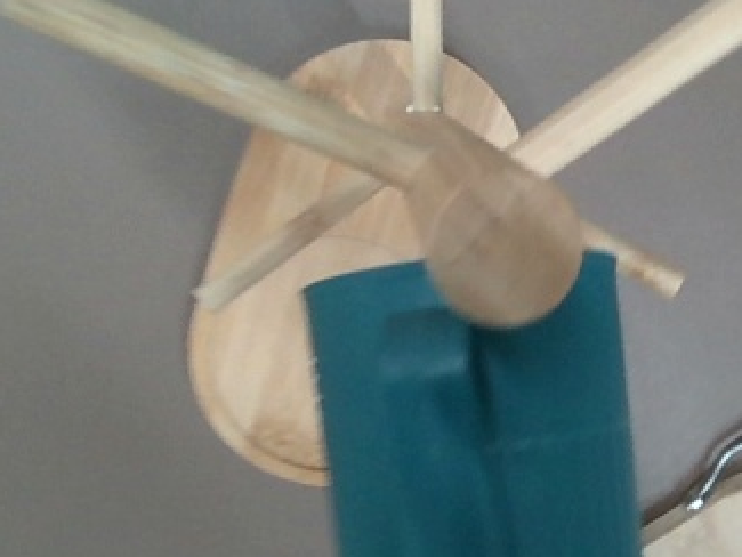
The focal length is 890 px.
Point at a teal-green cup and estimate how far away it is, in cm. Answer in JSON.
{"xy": [482, 496], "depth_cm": 17.1}
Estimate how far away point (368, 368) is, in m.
0.180
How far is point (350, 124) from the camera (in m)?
0.173
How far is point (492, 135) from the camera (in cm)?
40.7
